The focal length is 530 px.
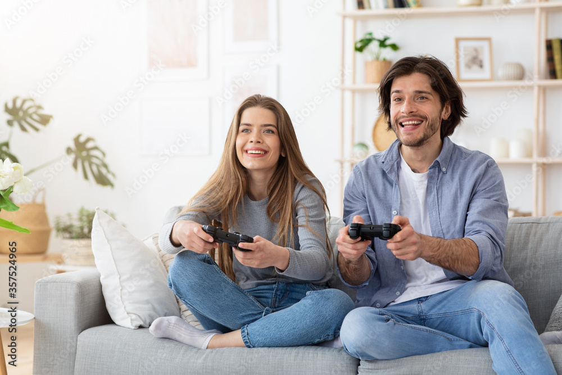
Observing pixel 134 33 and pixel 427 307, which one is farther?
pixel 134 33

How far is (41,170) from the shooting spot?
3.62m

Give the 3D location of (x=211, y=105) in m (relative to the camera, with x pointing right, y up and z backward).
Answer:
(-0.46, 0.54, -3.53)

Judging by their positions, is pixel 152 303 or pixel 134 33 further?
pixel 134 33

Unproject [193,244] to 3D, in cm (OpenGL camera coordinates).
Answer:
(-24, -16, -149)

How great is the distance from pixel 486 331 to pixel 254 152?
859 mm

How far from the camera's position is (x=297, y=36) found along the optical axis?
11.2ft

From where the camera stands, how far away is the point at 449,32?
3.25 meters

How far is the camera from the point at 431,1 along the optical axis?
3.28 m

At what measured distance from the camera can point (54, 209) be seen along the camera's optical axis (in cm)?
367

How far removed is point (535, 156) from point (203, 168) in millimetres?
2030

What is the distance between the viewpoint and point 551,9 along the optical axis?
10.0 feet

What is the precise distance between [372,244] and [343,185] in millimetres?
1720

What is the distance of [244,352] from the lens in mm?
1459

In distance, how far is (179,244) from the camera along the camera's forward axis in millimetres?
1615

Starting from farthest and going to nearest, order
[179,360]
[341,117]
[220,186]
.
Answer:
[341,117], [220,186], [179,360]

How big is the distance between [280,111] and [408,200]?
20.2 inches

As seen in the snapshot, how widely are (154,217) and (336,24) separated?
1.75 m

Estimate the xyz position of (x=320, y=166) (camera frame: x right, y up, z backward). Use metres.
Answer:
(0.25, 0.13, -3.42)

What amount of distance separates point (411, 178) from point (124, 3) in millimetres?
2745

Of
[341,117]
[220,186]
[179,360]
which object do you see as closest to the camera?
[179,360]

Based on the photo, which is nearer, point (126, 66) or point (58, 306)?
point (58, 306)

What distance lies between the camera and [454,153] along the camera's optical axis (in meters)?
1.65
